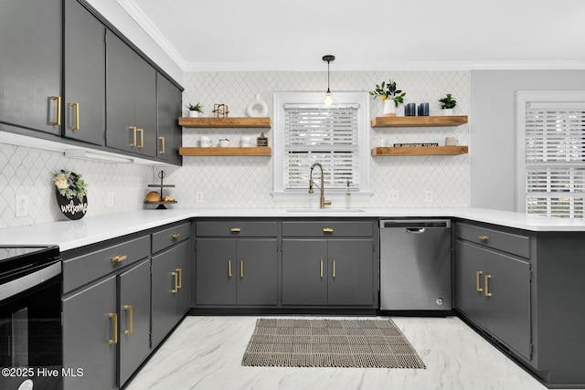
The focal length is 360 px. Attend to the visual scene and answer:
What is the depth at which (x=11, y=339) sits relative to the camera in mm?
1018

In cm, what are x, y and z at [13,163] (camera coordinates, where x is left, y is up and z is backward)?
(154, 18, -200)

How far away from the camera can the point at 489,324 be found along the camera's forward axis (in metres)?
2.63

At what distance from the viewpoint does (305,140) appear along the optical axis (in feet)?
12.8

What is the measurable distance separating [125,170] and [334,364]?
2.40 metres

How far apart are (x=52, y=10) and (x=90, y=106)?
0.52 m

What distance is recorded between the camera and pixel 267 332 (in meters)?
2.90

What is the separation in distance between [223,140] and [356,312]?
7.10 ft

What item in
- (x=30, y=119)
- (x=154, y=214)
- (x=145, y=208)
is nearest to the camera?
(x=30, y=119)

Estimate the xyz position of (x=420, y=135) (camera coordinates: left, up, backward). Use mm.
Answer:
(-1377, 637, -3875)

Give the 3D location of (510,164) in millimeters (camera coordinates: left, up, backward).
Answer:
(-2314, 320, -3836)

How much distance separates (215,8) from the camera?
8.87ft

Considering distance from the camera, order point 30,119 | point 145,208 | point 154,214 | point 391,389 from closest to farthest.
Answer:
point 30,119, point 391,389, point 154,214, point 145,208

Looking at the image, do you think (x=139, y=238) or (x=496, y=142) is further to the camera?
(x=496, y=142)

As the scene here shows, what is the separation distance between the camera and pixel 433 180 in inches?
153

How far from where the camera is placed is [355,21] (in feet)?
9.48

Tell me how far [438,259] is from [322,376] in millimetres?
1588

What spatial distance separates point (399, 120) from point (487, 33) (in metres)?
1.03

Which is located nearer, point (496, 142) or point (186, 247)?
point (186, 247)

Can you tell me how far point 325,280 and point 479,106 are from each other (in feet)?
8.16

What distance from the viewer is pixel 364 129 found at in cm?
388

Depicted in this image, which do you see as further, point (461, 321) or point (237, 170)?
point (237, 170)

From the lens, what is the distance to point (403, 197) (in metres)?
3.88
